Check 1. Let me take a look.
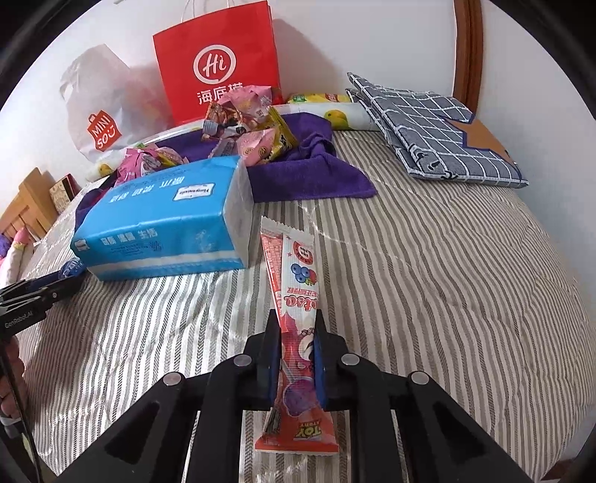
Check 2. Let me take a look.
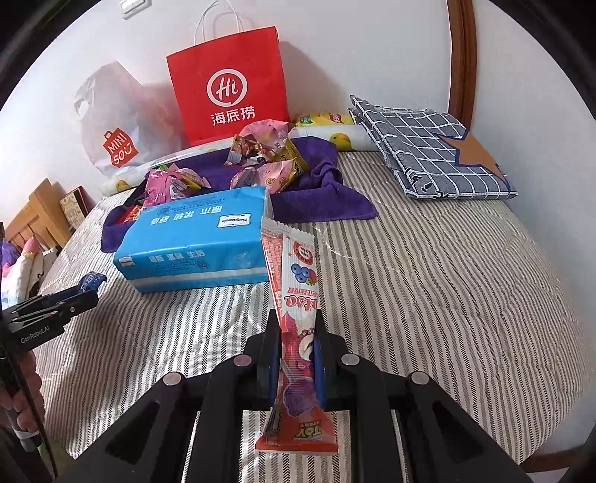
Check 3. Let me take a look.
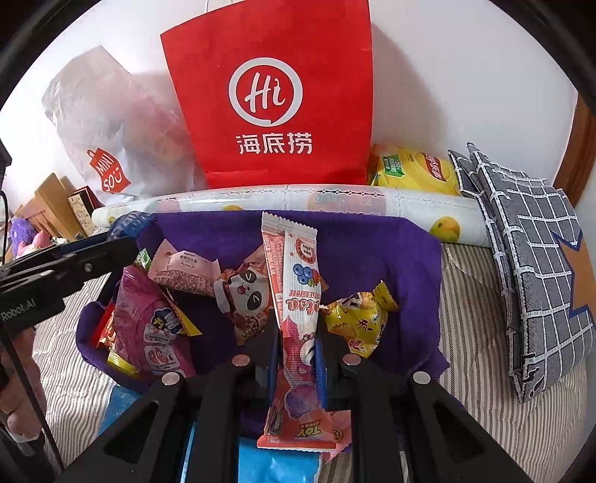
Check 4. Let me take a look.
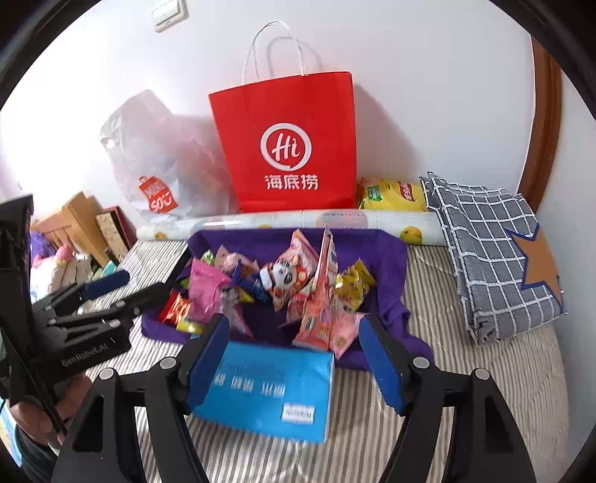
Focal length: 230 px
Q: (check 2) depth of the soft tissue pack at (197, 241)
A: 169 millimetres.
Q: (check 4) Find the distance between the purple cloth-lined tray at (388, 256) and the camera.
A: 313 millimetres.
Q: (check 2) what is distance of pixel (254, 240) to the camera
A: 167 millimetres.
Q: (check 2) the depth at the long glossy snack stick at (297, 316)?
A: 105 millimetres.
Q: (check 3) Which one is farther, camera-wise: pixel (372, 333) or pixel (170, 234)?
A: Pixel (170, 234).
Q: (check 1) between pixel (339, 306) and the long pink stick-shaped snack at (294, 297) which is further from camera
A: Pixel (339, 306).
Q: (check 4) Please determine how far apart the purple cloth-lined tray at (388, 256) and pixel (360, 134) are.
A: 256 millimetres.
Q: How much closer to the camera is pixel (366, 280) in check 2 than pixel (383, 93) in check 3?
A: 48 millimetres.
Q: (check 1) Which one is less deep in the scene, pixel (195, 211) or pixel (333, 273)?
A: Pixel (195, 211).
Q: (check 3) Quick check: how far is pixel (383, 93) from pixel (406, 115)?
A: 50 millimetres.
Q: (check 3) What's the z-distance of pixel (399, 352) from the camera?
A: 152 millimetres.
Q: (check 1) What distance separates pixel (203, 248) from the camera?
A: 140 millimetres.
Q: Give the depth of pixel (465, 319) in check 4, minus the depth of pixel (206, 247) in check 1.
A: 99 millimetres.
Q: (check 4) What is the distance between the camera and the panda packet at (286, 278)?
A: 292 millimetres.
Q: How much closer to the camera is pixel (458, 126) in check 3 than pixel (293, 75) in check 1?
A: 145 millimetres.
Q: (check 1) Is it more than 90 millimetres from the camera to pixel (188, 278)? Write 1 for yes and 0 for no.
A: 1
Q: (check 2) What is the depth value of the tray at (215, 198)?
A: 207 millimetres.
